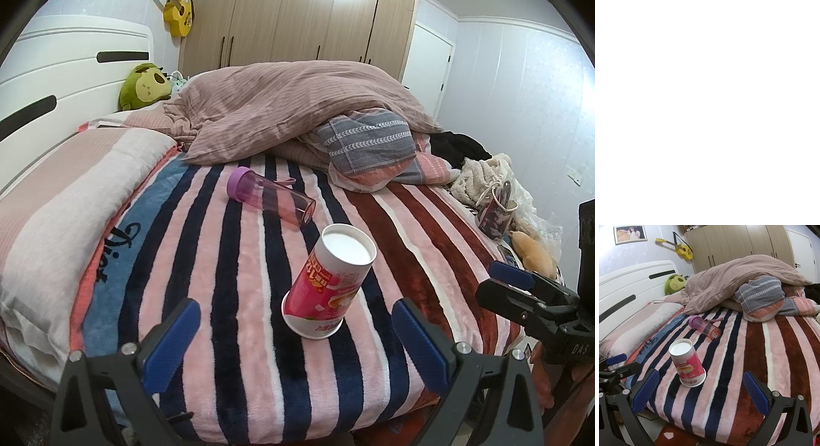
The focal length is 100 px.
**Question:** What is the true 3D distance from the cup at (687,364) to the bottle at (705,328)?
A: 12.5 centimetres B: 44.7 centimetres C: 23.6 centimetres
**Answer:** C

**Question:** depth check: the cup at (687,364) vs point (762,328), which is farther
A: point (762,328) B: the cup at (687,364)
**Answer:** A

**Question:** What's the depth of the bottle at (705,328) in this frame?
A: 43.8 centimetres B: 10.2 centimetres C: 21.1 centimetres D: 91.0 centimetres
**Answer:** A

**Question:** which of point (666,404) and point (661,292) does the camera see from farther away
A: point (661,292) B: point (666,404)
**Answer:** A

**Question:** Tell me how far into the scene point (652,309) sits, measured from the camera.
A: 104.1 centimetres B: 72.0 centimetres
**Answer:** B

